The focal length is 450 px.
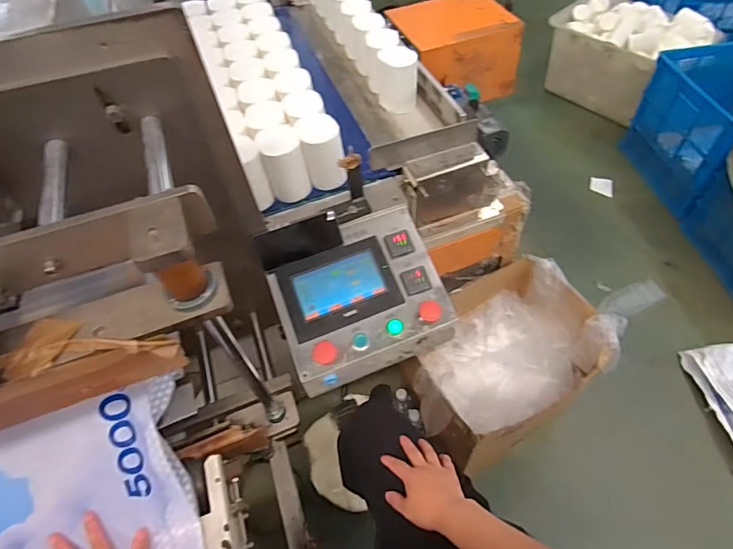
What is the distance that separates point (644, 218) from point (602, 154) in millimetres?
484

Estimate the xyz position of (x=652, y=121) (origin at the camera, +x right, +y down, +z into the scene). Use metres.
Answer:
(1.310, -0.701, 1.925)

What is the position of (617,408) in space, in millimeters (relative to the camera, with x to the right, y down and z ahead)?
(862, 455, 1520)

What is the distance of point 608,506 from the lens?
144.2 centimetres

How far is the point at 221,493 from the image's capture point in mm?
665

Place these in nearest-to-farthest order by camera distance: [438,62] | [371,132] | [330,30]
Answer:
1. [371,132]
2. [438,62]
3. [330,30]

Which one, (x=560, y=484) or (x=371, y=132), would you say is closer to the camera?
(x=371, y=132)

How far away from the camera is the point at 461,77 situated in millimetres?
1224

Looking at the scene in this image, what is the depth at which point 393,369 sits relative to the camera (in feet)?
4.960

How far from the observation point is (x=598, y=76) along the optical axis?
2233mm

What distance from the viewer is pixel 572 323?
1234mm

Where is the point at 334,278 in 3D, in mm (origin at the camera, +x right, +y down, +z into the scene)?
(-58, 5, 853)

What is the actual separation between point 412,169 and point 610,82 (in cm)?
186.8

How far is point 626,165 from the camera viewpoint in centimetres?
217.2

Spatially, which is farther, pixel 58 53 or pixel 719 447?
pixel 719 447

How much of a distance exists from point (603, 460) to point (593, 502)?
0.433 feet

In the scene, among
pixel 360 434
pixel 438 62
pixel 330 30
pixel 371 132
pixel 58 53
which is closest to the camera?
pixel 58 53

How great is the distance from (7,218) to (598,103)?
258.3 cm

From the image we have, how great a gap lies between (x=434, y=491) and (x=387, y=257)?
1.374ft

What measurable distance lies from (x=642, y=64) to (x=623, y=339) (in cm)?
133.3

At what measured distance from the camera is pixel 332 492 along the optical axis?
1227mm

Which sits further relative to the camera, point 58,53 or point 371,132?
point 371,132

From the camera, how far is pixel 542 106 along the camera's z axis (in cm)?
255.4
